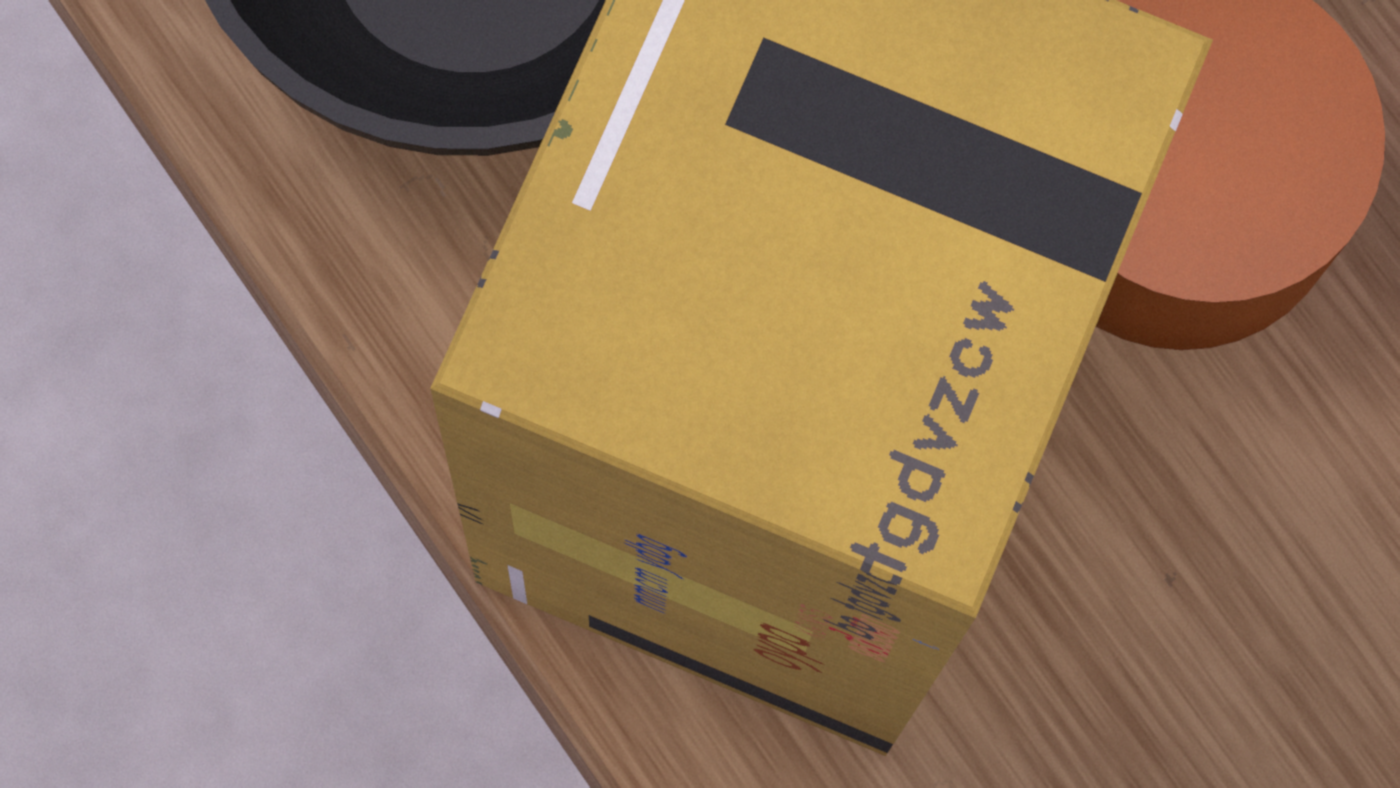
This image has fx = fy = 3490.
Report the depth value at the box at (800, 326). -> 37 centimetres.
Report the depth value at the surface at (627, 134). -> 38 centimetres.
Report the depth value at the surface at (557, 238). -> 37 centimetres.
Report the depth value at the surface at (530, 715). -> 126 centimetres.
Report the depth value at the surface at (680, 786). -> 49 centimetres.
